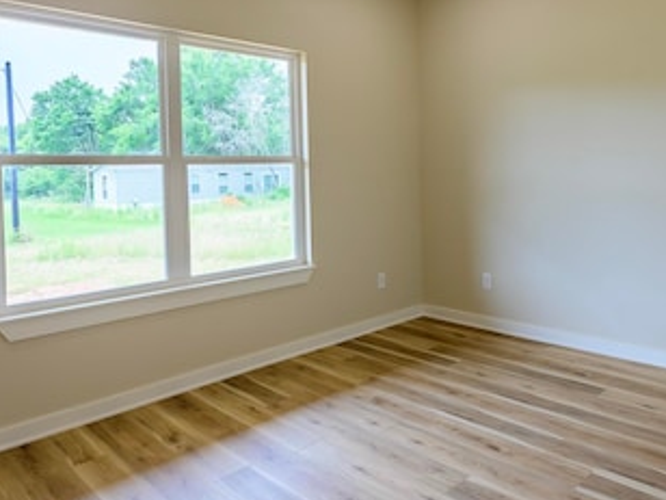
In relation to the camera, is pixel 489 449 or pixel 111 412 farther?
pixel 111 412

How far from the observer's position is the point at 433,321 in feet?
15.1

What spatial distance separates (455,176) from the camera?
4324 mm

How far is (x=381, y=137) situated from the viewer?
430 cm

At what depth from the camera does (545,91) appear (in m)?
3.62

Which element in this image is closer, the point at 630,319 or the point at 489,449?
the point at 489,449

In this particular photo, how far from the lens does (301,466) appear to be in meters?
2.54

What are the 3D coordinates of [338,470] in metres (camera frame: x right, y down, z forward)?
(0.05, 0.90, 2.47)

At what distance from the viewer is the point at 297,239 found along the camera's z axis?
13.1ft

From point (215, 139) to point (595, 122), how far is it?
2467 millimetres

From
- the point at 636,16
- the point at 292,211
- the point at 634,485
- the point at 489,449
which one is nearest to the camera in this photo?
the point at 634,485

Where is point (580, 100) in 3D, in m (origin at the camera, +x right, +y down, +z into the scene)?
(1.69, -1.01, 3.43)

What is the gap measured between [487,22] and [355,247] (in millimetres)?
1992

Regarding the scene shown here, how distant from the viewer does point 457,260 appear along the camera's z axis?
443cm

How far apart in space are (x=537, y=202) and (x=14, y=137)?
10.3 ft

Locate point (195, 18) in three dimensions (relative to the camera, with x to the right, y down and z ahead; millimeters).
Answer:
(-781, -1378, 3251)

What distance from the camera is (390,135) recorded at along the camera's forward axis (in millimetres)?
4359

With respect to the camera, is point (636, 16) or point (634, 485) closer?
point (634, 485)

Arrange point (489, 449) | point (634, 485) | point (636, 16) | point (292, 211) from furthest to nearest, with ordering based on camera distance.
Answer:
point (292, 211) → point (636, 16) → point (489, 449) → point (634, 485)

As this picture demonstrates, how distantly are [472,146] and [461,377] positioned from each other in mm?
1794

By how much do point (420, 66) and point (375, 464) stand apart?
3.19 metres

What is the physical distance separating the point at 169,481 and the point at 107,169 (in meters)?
1.59

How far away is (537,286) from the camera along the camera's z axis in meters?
3.88
